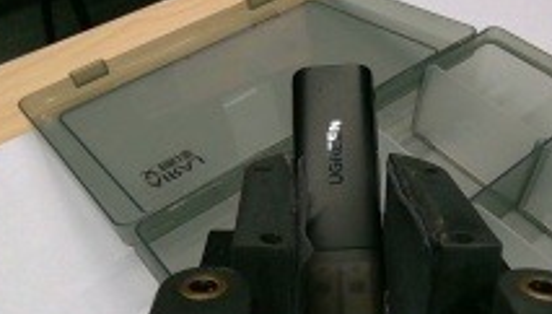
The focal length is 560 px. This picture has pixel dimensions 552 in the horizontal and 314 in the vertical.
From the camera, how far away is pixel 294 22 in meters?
0.336

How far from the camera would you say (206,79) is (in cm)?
30.5

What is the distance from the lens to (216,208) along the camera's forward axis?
21.9cm

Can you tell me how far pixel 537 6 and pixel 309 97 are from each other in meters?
0.301

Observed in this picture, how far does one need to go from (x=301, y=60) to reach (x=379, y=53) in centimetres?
4.2

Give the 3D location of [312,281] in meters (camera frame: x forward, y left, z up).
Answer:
(0.096, -0.006, -0.022)

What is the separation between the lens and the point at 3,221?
0.823ft

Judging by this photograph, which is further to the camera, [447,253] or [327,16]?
[327,16]

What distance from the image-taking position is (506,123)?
0.733ft

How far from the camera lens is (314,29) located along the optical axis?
1.080 feet

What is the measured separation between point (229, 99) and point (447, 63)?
109 millimetres

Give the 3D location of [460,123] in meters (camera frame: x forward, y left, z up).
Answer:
(0.245, -0.081, 0.015)

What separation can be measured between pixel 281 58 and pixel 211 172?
0.091 meters

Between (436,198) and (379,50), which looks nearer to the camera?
(436,198)

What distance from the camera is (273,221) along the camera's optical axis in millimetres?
84

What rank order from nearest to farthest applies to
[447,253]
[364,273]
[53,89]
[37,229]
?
[447,253]
[364,273]
[37,229]
[53,89]

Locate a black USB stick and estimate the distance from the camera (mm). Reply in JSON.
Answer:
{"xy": [335, 190], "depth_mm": 103}

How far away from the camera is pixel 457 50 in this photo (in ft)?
0.852
